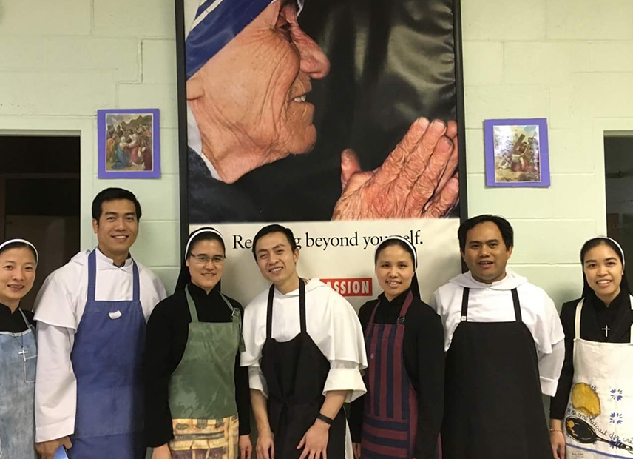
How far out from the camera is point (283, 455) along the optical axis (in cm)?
163

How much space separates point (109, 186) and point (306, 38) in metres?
1.03

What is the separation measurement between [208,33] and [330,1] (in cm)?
53

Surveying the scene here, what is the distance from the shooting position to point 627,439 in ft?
5.71

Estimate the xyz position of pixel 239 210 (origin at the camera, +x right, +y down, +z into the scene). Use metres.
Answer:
(-0.32, -0.08, 2.06)

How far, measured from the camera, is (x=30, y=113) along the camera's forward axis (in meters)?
2.06

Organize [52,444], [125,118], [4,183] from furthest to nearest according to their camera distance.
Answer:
[4,183] → [125,118] → [52,444]

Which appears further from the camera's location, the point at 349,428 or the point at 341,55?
the point at 341,55

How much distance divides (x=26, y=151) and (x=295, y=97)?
99.7 inches

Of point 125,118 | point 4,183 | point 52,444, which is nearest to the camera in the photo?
point 52,444

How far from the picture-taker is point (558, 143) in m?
2.17

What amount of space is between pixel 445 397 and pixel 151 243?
131cm

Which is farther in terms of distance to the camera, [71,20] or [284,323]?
[71,20]

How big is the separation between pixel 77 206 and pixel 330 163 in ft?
8.19

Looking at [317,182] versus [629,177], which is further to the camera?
[629,177]

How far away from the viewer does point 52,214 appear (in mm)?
3638

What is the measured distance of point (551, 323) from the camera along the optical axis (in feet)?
5.92

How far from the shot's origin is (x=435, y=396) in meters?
1.64

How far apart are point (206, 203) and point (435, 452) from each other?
49.8 inches

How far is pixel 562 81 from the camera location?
219 centimetres

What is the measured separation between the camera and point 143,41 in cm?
210

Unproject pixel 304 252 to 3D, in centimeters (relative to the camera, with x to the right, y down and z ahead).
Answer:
(-5, 10, 206)

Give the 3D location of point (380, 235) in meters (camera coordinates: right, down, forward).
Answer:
(0.27, 0.02, 2.08)
